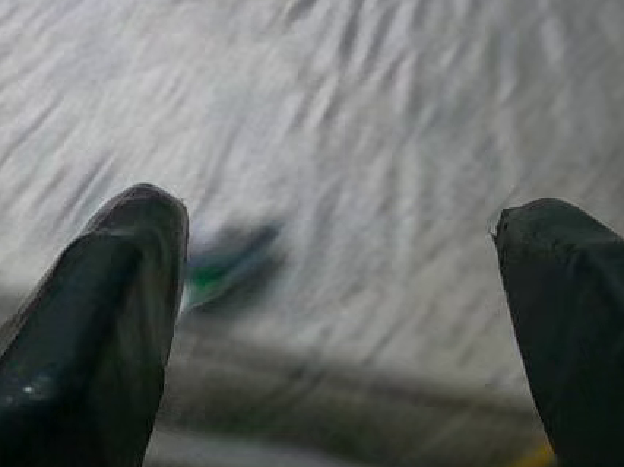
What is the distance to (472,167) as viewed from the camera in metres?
0.423

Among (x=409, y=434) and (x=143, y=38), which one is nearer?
(x=409, y=434)

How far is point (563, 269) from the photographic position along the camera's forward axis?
79 millimetres

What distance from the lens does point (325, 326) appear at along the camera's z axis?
0.327 meters

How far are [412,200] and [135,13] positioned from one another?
33.3cm

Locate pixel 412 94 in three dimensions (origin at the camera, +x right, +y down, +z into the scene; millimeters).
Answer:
(82, -113, 479)

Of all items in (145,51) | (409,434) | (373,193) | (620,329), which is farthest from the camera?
(145,51)

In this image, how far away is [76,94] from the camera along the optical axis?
45.6 cm

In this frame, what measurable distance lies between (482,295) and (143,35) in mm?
369

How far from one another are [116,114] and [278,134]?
12.4 centimetres

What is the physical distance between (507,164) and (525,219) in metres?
0.353

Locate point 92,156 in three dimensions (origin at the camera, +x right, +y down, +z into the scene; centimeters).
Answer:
(-15.2, -5.3, 40.7)

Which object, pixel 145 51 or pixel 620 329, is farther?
pixel 145 51

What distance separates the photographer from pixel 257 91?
0.469m

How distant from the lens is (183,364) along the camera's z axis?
0.327 meters

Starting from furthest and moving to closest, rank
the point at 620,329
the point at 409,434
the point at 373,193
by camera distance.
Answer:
the point at 373,193, the point at 409,434, the point at 620,329

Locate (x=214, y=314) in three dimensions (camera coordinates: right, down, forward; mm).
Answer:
(-54, 44, 326)

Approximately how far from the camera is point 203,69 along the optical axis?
48.6cm

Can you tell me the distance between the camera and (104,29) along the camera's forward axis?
0.524 metres

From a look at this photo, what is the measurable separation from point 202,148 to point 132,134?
0.177 feet

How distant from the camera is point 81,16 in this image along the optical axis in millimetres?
538

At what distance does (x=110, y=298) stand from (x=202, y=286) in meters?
0.270

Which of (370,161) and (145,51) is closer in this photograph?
(370,161)
